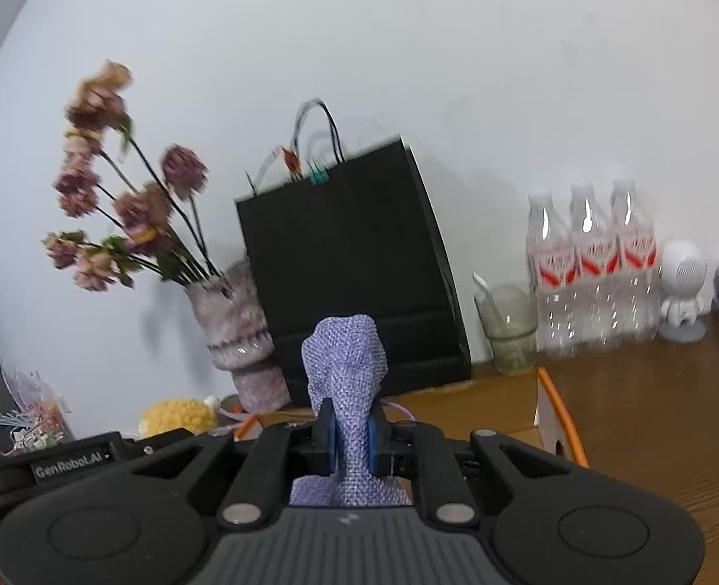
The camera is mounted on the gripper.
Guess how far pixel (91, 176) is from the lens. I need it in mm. Close to 376 millimeters.
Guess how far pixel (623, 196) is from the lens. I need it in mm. Close to 374 millimeters.
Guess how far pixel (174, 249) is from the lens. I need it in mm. Close to 465 millimeters.
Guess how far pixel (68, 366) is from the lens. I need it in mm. Close to 1012 millimeters.
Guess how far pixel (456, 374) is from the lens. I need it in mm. Close to 427 millimeters.
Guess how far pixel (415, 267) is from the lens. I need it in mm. Close to 408 millimeters.
